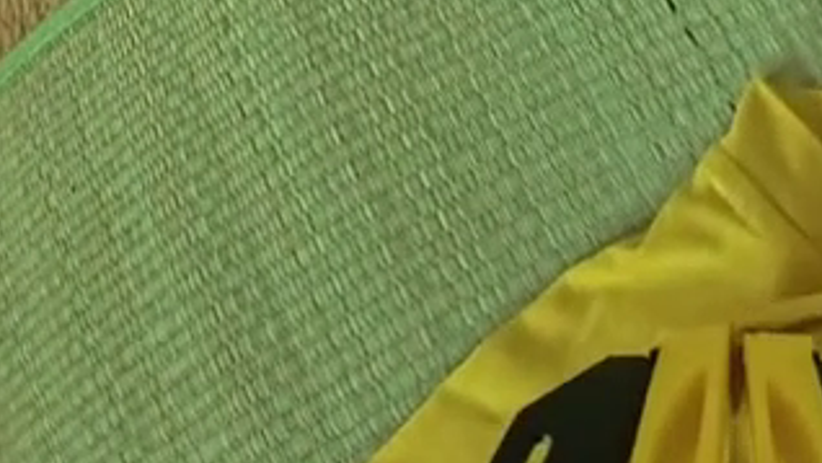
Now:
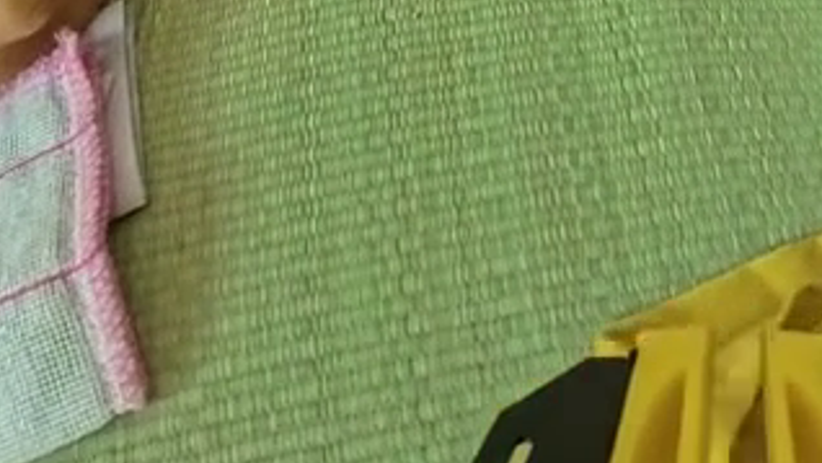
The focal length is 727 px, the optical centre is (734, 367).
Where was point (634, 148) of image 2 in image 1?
[293, 258]
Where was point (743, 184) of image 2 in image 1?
[418, 257]
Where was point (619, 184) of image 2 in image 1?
[288, 312]
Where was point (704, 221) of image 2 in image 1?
[384, 323]
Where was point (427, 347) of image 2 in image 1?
out of view
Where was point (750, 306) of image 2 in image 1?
[453, 417]
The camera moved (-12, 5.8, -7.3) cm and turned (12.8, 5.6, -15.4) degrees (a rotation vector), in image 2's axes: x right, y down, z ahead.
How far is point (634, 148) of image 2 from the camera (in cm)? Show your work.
Same point in image 1: (293, 258)
Lens distortion: too large to triangulate
Depth: about 28.2 cm
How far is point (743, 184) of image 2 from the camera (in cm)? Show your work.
Same point in image 1: (418, 257)
Lens distortion: too large to triangulate
Depth: about 28.9 cm
